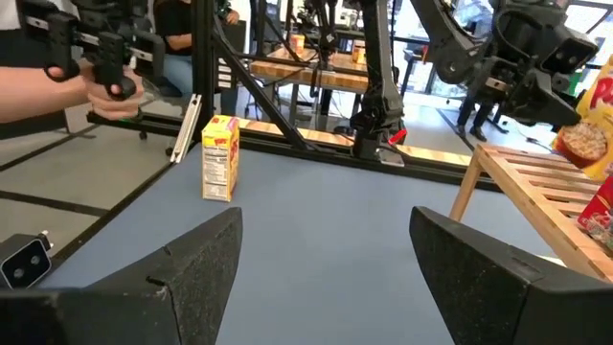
Query: what sideways move puts the gripper in line with the yellow box at pixel 220,132?
1) left by 0.135 m
2) right by 0.135 m
Result: 1
Query: Current distance from fingertips to the red cereal box at pixel 595,219?
1) 1.238 m
2) 0.723 m
3) 0.422 m
4) 0.247 m
Result: 4
Query: Along the gripper's pointing direction, how far is the fingertip plane from the yellow box at pixel 220,132?
1) 0.347 m
2) 0.525 m
Result: 1
